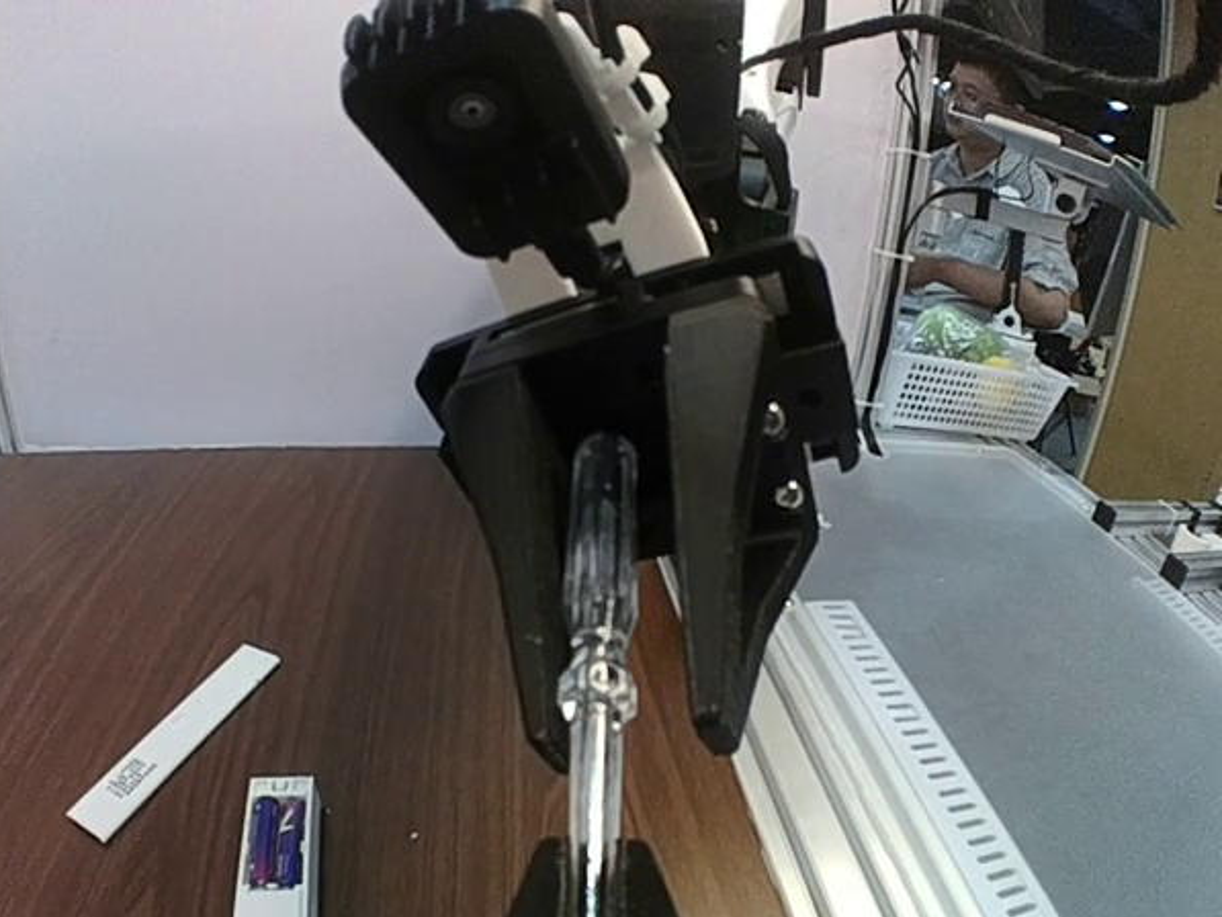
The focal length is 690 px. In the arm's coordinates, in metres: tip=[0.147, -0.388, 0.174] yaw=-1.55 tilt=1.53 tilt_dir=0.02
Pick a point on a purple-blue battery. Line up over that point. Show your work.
Purple-blue battery: at (265, 827)
Spot straight below the gripper: (592, 868)
Gap right in the picture ≈ -0.127 m
Gap up in the picture ≈ 0.097 m
Picture right, in the arm's axes = (cos(yaw), sin(yaw)) = (cos(-1.55), sin(-1.55)) = (0.021, -1.000)
Picture up, in the arm's axes = (-sin(yaw), cos(yaw)) = (1.000, 0.021)
Move = gap right × picture right + gap up × picture up = -0.127 × (0.021, -1.000) + 0.097 × (1.000, 0.021) = (0.094, 0.129) m
New position = tip + move = (0.147, -0.388) + (0.094, 0.129) = (0.241, -0.259) m
Distance to move = √(0.094² + 0.129²) = 0.160 m
Already lined up (within 0.02 m)? 0.160 ≥ 0.02, so no
